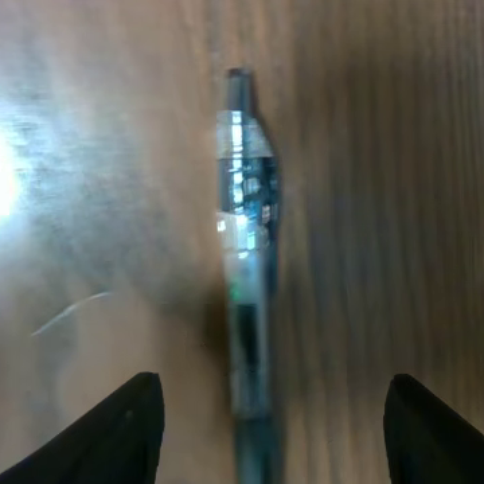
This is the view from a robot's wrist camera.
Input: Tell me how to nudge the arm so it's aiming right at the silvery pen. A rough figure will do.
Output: 1 centimeter left, 2 centimeters up.
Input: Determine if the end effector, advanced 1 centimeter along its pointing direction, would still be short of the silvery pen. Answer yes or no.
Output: Yes.
